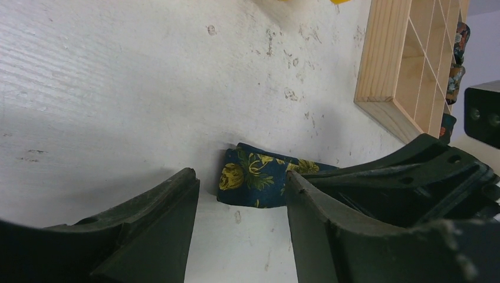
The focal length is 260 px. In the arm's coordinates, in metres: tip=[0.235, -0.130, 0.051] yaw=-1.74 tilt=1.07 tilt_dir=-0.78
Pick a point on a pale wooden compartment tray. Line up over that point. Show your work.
Pale wooden compartment tray: at (401, 32)
Spot straight below the gripper: (197, 164)
Offset right in the image ≈ 0.267 m
Offset up in the image ≈ 0.144 m
Image right, in the arm's axes = (cos(yaw), sin(yaw)) = (cos(-1.74), sin(-1.74)) = (-0.168, -0.986)
Image up, in the arm's axes = (-sin(yaw), cos(yaw)) = (0.986, -0.168)
Move = offset right × image right + offset up × image up = 0.267 × (-0.168, -0.986) + 0.144 × (0.986, -0.168) = (0.097, -0.287) m
New position = tip + move = (0.235, -0.130) + (0.097, -0.287) = (0.332, -0.417) m
Length of the move = √(0.097² + (-0.287)²) = 0.303 m
Already lined up (within 0.02 m)? 0.303 ≥ 0.02, so no
